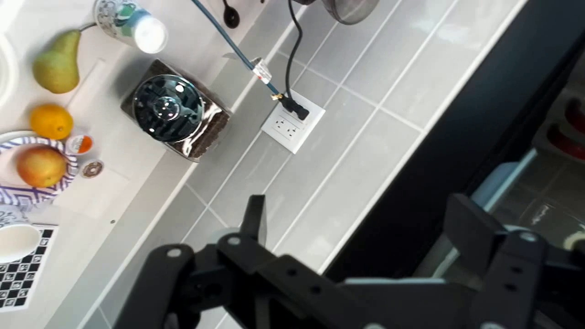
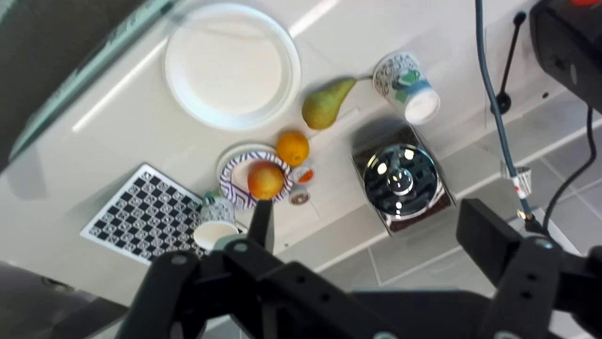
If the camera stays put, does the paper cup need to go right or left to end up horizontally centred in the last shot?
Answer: left
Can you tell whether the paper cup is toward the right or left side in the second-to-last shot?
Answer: left
